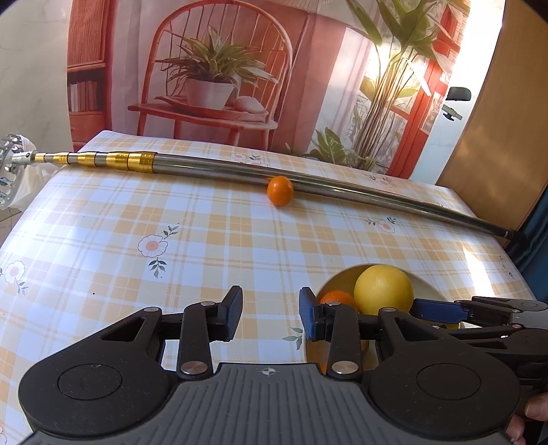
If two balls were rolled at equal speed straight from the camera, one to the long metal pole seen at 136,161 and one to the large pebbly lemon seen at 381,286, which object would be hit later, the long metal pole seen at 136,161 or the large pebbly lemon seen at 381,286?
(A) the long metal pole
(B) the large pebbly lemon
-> (A) the long metal pole
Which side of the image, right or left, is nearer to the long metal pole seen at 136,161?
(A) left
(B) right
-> (A) left
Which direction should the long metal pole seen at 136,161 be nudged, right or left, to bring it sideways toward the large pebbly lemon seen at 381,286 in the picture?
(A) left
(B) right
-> (B) right
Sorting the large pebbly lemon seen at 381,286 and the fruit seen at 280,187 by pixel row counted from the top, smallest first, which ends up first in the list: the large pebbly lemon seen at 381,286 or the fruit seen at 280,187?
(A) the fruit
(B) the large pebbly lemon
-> (A) the fruit
